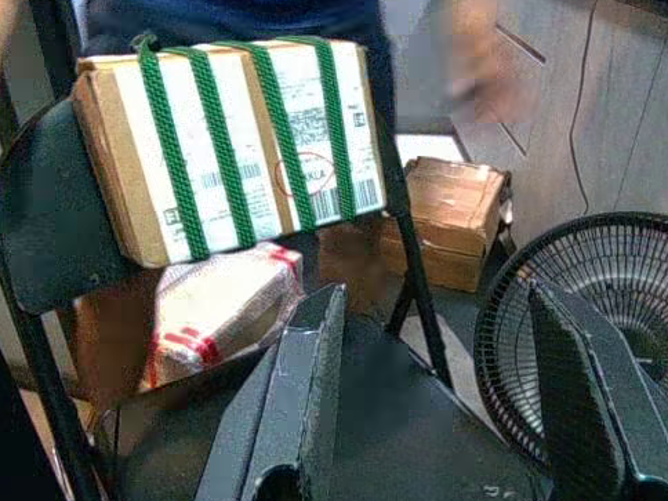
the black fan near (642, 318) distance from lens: 60.0 centimetres
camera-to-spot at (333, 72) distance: 48.0 centimetres
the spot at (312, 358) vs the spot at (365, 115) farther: the spot at (365, 115)
